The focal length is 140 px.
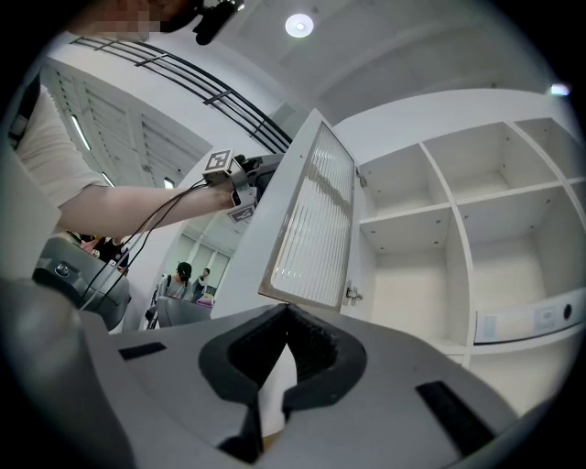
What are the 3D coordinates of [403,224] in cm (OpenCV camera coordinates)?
(30.9, -2.8, 32.5)

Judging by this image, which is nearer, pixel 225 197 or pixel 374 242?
pixel 225 197

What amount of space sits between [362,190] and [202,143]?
153.4 cm

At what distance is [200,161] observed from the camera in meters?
1.052

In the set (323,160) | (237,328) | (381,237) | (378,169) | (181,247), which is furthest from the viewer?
(181,247)

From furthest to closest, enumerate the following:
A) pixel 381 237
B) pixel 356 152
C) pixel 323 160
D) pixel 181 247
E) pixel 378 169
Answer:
pixel 181 247 → pixel 356 152 → pixel 378 169 → pixel 381 237 → pixel 323 160

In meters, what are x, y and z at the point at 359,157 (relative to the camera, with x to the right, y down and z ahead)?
(0.543, -0.631, 0.971)

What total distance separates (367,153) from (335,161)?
82.3 cm

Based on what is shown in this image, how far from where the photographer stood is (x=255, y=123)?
1.766m

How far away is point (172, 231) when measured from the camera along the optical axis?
2.847 feet

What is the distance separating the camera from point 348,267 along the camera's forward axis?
1.091ft

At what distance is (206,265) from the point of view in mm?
5324

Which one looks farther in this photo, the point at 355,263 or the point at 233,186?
the point at 355,263

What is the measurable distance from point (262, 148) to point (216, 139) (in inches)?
22.36

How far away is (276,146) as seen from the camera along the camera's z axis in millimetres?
2007

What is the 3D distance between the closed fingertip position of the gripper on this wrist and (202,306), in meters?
0.924

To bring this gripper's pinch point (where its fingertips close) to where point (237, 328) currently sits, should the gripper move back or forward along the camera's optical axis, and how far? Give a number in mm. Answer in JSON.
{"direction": "back", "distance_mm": 41}

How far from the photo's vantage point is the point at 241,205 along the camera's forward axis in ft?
0.844

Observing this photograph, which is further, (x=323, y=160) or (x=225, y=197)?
(x=323, y=160)

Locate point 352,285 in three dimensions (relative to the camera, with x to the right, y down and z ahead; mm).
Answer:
(156, 132, 335)

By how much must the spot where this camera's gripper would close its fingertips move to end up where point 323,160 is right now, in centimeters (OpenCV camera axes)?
(9.2, -25.4, 23.7)

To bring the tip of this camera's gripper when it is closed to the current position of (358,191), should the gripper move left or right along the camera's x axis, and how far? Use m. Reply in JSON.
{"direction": "right", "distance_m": 0.242}

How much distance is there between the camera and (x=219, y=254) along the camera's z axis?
582.9cm

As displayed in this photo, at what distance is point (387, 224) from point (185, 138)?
6.101 ft

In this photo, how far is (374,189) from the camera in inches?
23.63

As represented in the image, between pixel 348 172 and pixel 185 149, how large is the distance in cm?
229.5

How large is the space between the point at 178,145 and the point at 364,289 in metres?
2.609
